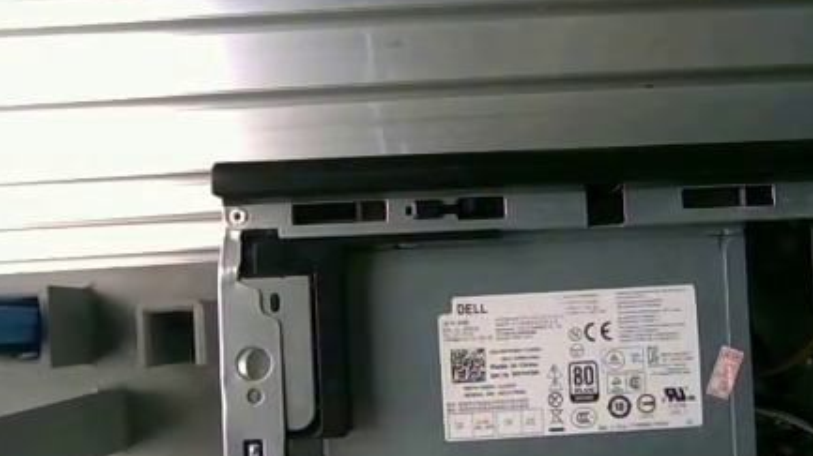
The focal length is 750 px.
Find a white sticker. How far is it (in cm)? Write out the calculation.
Position in the image: (590, 359)
Opposite edges: (442, 370), (699, 356)
Size in the image = sqrt((699 - 442)^2 + (370 - 356)^2) = 257 px
Real size: about 7.6 cm
Distance from the camera = focal length * real size / size in the image = 750 * 7.6 / 257 = 22.2 cm
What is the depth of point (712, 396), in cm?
22.0
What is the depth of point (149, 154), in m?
0.374
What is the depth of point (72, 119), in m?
0.374
